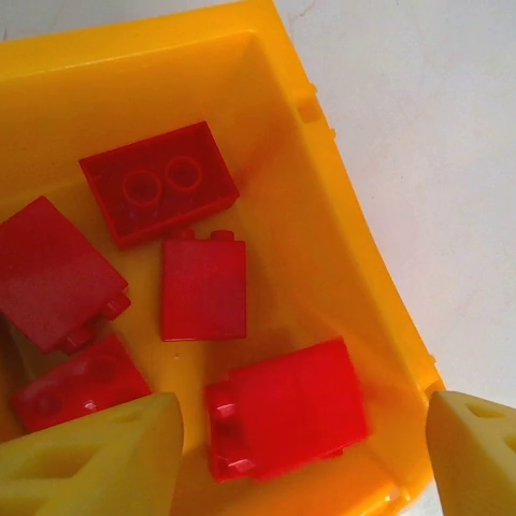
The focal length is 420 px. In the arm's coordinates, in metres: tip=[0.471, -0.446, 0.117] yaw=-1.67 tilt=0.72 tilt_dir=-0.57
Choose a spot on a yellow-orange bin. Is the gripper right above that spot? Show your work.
Yellow-orange bin: at (44, 102)
Going straight down, the gripper lands at: (254, 391)
Offset right in the picture ~ -0.061 m
Offset up in the picture ~ 0.076 m
Picture right, in the arm's axes = (cos(yaw), sin(yaw)) = (cos(-1.67), sin(-1.67)) = (-0.099, -0.995)
Picture up, in the arm's axes = (-sin(yaw), cos(yaw)) = (0.995, -0.099)
Move = offset right * picture right + offset up * picture up = -0.061 * (-0.099, -0.995) + 0.076 * (0.995, -0.099) = (0.082, 0.053) m
Target = tip + move = (0.471, -0.446) + (0.082, 0.053) = (0.553, -0.393) m
Distance to move = sqrt(0.082**2 + 0.053**2) = 0.098 m
Lined up (within 0.02 m)? 0.098 >= 0.02, so no
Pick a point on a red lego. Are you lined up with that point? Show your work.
Red lego: at (37, 269)
Going straight down, the gripper lands at: (254, 391)
Offset right in the picture ~ -0.066 m
Offset up in the picture ~ 0.038 m
Picture right, in the arm's axes = (cos(yaw), sin(yaw)) = (cos(-1.67), sin(-1.67)) = (-0.099, -0.995)
Picture up, in the arm's axes = (-sin(yaw), cos(yaw)) = (0.995, -0.099)
Move = offset right * picture right + offset up * picture up = -0.066 * (-0.099, -0.995) + 0.038 * (0.995, -0.099) = (0.044, 0.062) m
Target = tip + move = (0.471, -0.446) + (0.044, 0.062) = (0.515, -0.384) m
Distance to move = sqrt(0.044**2 + 0.062**2) = 0.076 m
Lined up (within 0.02 m)? 0.076 >= 0.02, so no
